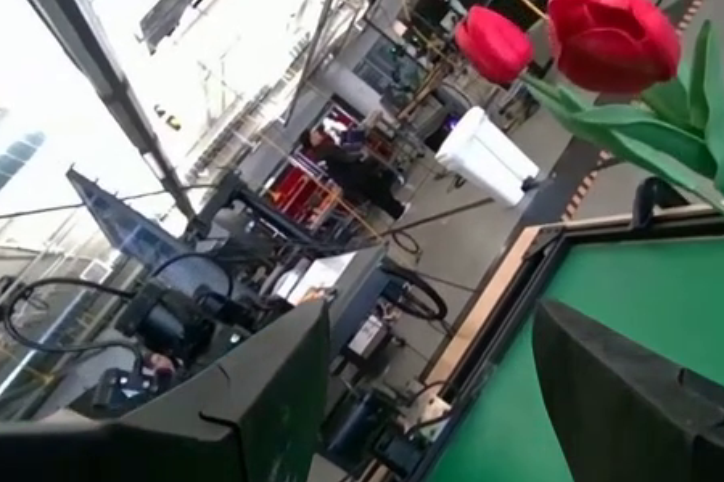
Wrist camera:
If the camera were rotated 180 degrees about its viewing axis, would the broad green leaf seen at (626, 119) appear to the left of the gripper? Answer: yes
Would shifting the gripper slightly rightward, as seen by the camera, bring it nearer to the broad green leaf? Answer: yes
